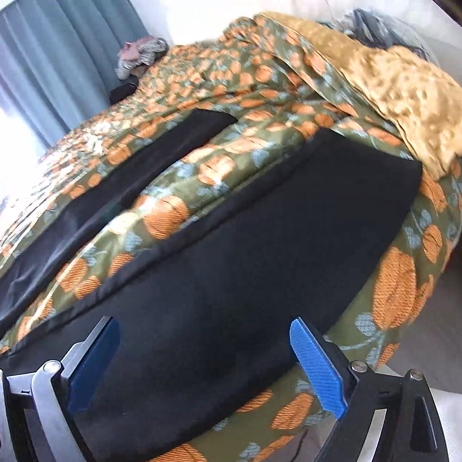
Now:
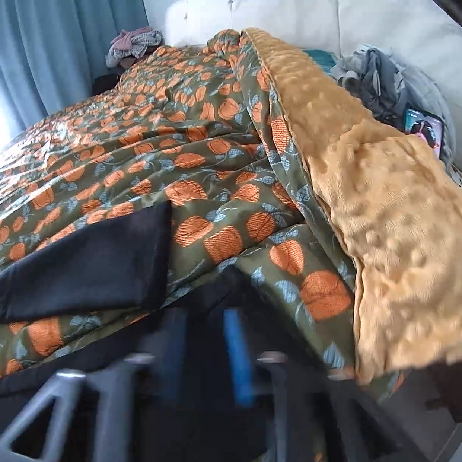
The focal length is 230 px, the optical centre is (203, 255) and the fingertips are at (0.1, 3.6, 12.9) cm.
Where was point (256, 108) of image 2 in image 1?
[293, 57]
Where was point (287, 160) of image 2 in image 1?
[328, 75]
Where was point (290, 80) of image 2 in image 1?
[312, 33]
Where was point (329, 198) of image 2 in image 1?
[361, 83]
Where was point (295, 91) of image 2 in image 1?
[318, 38]
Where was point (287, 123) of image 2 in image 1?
[320, 54]
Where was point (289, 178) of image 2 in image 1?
[333, 85]
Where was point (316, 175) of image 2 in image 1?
[349, 75]
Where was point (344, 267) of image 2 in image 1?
[387, 125]
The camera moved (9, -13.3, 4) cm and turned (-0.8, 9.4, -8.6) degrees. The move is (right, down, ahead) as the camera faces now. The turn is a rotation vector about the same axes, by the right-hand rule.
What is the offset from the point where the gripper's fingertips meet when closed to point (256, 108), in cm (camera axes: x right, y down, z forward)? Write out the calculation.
In image 1: (293, 57)
Lens distortion: too large to triangulate
Estimated depth ≈ 23.5 cm
Right of the camera ≈ 6.5 cm
Down from the camera ≈ -18.1 cm
From the fingertips = (right, down, depth) - fingertips = (6.5, -18.1, 23.5) - (0.1, 3.6, 12.9) = (6.4, -21.7, 10.6) cm
Would closing now pinch that exact spot? no
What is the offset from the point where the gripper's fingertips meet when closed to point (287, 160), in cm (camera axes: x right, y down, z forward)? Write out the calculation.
In image 1: (328, 75)
Lens distortion: too large to triangulate
Estimated depth ≈ 18.4 cm
Right of the camera ≈ 7.5 cm
Down from the camera ≈ -8.6 cm
From the fingertips = (right, down, depth) - fingertips = (7.5, -8.6, 18.4) - (0.1, 3.6, 12.9) = (7.4, -12.2, 5.5) cm
Would closing now pinch that exact spot? no
